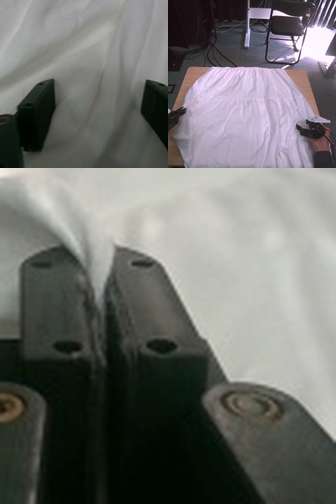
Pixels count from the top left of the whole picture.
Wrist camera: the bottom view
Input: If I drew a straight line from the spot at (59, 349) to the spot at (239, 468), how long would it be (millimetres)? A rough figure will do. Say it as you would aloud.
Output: Twenty-nine millimetres.
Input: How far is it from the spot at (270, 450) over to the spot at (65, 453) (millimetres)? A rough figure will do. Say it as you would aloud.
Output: Twenty-six millimetres.
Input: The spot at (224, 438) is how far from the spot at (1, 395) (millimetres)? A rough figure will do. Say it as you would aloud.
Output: Twenty-five millimetres.
